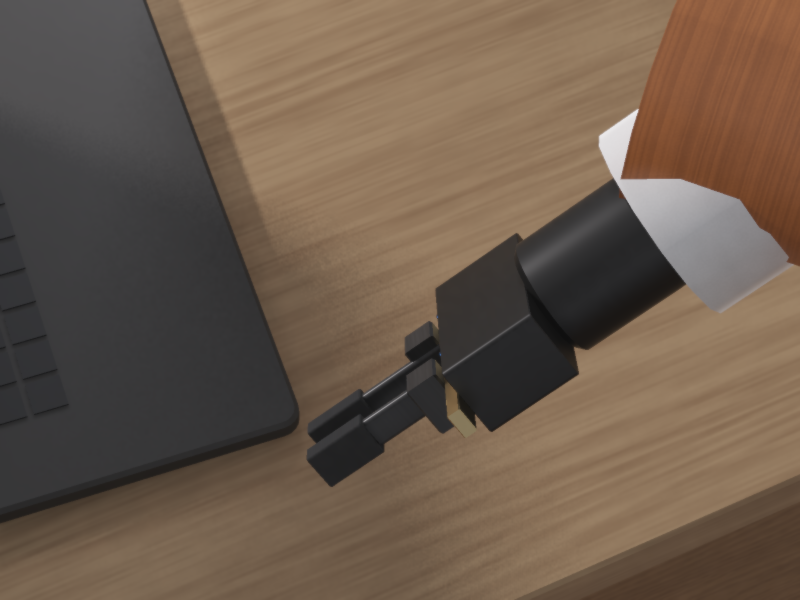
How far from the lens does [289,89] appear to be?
3.686 ft

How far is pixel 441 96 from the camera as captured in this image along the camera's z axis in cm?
112.2

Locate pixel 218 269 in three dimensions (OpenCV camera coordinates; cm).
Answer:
(-8.4, -1.4, 105.5)

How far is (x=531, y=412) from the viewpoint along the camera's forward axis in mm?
1032

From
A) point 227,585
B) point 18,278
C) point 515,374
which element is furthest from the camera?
point 18,278

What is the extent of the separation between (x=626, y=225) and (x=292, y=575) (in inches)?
9.30

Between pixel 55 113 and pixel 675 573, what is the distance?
766mm

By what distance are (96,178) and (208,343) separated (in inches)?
4.20

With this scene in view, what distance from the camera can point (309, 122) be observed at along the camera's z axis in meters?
1.113

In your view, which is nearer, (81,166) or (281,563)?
(281,563)

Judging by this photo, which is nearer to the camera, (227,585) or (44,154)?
(227,585)

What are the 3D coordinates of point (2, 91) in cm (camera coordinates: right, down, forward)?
(-19.4, -10.2, 110.6)

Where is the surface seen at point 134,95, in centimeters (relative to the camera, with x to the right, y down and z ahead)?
(-12.9, -10.0, 110.6)

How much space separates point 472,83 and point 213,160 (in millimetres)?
135

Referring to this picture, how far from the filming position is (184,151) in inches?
42.88

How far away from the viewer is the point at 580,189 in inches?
43.10

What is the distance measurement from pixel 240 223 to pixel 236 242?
0.067 ft

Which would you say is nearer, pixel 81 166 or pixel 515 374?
pixel 515 374

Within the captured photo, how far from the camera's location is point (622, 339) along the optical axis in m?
1.052

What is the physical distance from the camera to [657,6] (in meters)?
1.153

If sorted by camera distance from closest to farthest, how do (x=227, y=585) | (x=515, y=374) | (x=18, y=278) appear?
(x=515, y=374), (x=227, y=585), (x=18, y=278)

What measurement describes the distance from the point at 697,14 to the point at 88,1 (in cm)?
41.0

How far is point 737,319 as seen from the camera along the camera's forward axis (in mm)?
1058
